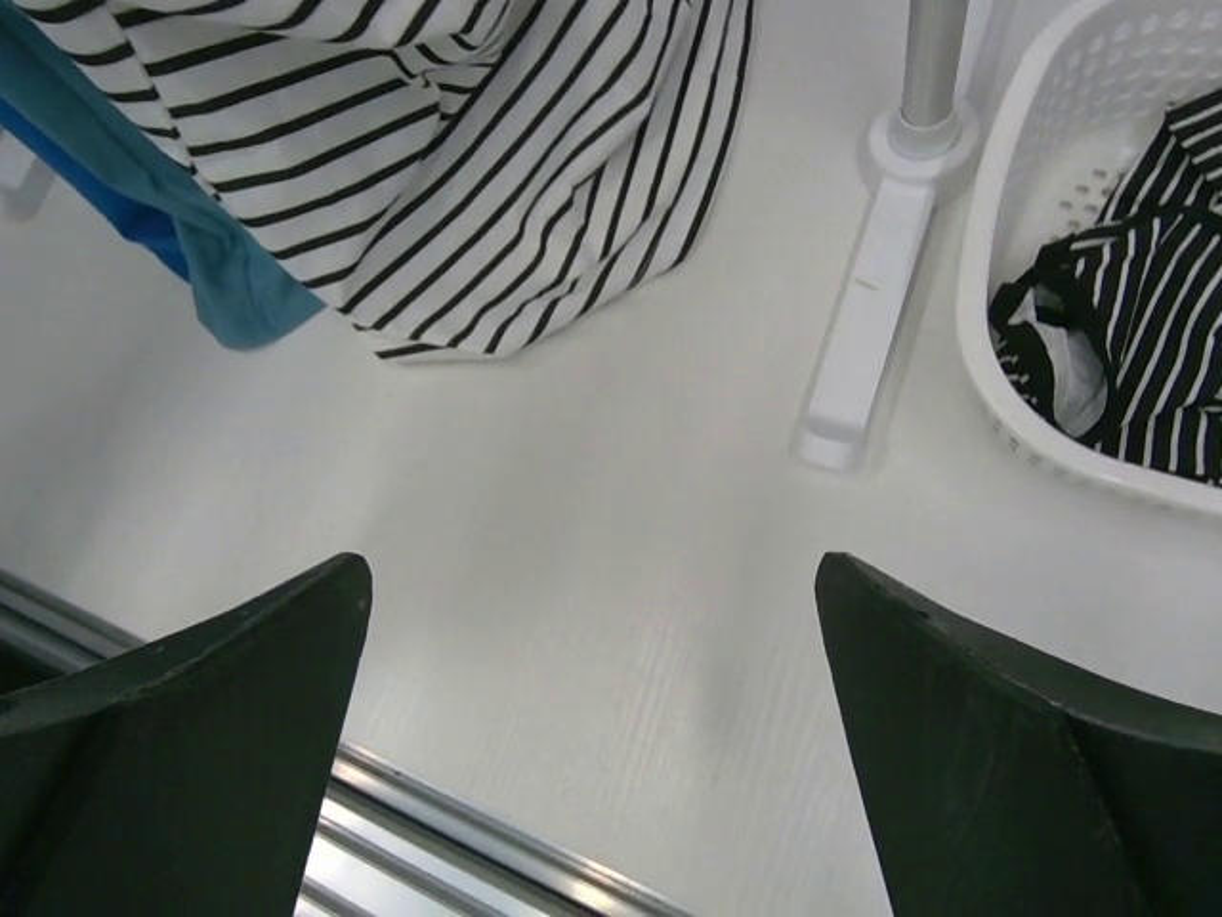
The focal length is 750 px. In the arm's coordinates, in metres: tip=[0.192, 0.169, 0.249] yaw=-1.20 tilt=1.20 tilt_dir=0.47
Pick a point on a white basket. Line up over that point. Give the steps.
White basket: at (1096, 81)
Going straight down, the gripper lands at: (714, 651)
Error right in the picture ≈ 0.200 m
Error up in the picture ≈ 0.259 m
Picture right, in the arm's axes = (cos(yaw), sin(yaw)) = (cos(-1.20), sin(-1.20)) = (0.362, -0.932)
Picture up, in the arm's axes = (-sin(yaw), cos(yaw)) = (0.932, 0.362)
Move = error right × picture right + error up × picture up = 0.200 × (0.362, -0.932) + 0.259 × (0.932, 0.362) = (0.314, -0.093) m
New position = tip + move = (0.192, 0.169) + (0.314, -0.093) = (0.506, 0.076) m
Distance to move = √(0.314² + (-0.093)²) = 0.327 m
Lined up before the move (within 0.02 m)? 0.327 ≥ 0.02, so no
